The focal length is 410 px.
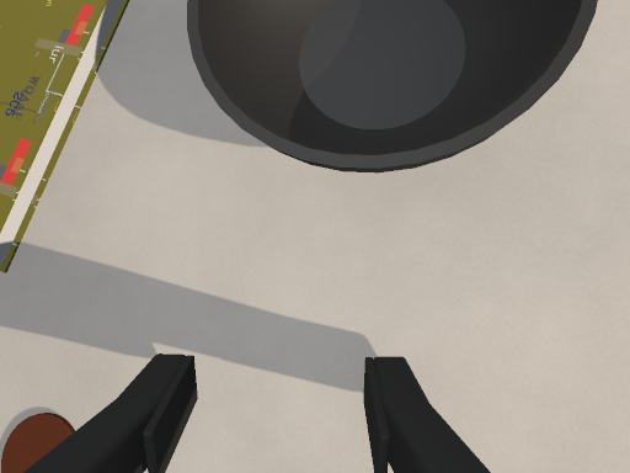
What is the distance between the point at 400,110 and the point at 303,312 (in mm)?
65

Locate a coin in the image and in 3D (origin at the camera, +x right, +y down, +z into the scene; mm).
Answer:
(33, 441), at (-84, 61, 122)

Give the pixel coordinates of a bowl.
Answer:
(380, 72)

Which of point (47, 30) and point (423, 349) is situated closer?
point (423, 349)

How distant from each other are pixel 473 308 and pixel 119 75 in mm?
141

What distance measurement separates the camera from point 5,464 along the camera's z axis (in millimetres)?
122

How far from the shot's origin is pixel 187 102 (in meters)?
0.138

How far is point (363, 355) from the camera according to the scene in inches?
4.37

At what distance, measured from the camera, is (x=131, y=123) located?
0.141m

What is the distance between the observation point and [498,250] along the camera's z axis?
0.110 metres

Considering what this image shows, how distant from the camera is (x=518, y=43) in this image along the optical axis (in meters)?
0.106

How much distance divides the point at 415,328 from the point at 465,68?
0.248 feet

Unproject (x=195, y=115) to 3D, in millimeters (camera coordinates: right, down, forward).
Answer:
(-40, -41, 137)

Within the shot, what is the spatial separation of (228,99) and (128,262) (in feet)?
0.215

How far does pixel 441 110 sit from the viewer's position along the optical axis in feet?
0.379

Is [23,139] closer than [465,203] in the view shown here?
No

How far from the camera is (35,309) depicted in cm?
13.3

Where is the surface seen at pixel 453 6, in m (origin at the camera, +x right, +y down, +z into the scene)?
(0.042, -0.069, 0.122)
